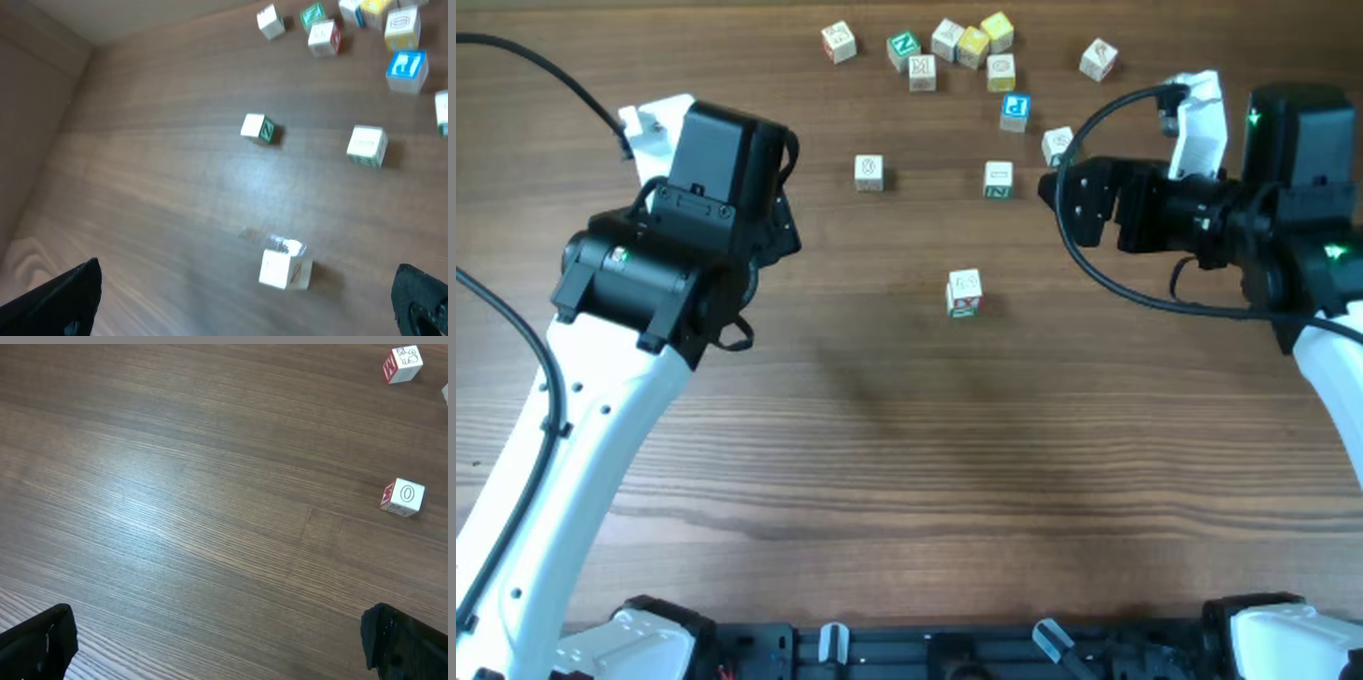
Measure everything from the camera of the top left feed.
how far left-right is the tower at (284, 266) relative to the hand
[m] Right 0.034 m
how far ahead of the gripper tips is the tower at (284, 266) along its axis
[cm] Approx. 14.5 cm
